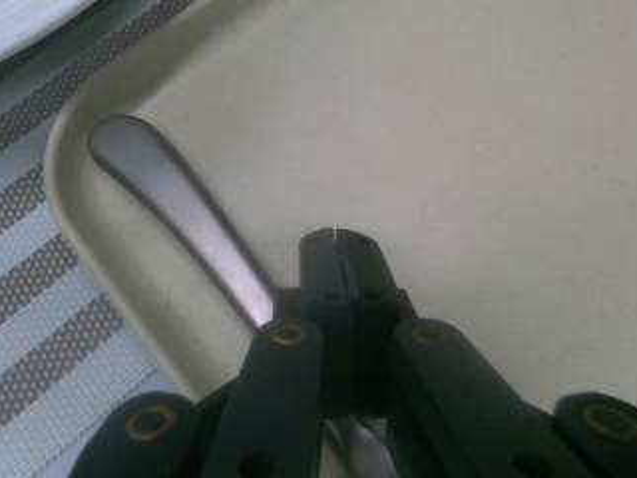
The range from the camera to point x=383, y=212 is 12.0cm.
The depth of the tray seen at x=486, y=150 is 12.5cm.
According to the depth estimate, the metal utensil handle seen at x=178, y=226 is 11.3cm from the camera.
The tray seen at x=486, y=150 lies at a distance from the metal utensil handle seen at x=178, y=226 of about 8.9cm.
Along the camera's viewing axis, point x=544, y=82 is 13.1cm out.
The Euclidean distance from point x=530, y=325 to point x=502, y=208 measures 3.2cm.
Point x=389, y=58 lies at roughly 13.1cm from the camera.
